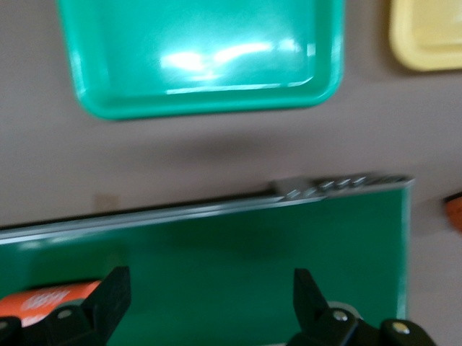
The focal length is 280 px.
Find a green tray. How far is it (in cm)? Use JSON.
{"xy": [148, 58], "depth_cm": 27.8}
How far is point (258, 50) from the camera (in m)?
0.277
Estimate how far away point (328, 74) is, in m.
0.266
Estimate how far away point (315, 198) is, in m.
0.243
